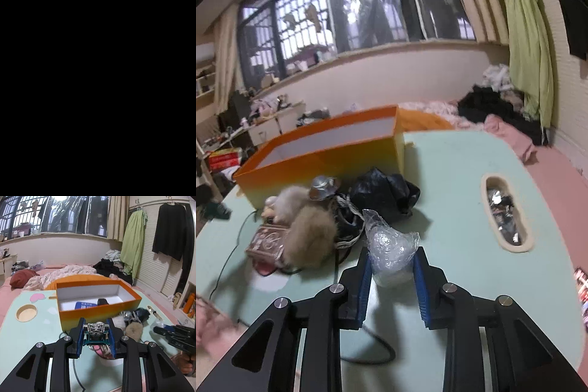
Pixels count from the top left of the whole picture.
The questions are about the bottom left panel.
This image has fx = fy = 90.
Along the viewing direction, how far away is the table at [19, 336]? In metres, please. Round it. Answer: Somewhere near 0.15 metres.
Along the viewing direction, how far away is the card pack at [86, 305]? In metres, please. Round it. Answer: Somewhere near 0.27 metres.
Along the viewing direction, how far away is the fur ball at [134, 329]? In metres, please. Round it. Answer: Somewhere near 0.19 metres.
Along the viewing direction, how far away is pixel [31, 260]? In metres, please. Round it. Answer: Somewhere near 1.14 metres.
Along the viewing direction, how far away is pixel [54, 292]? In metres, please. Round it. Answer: Somewhere near 0.33 metres.
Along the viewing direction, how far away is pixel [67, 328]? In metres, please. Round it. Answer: Somewhere near 0.19 metres.
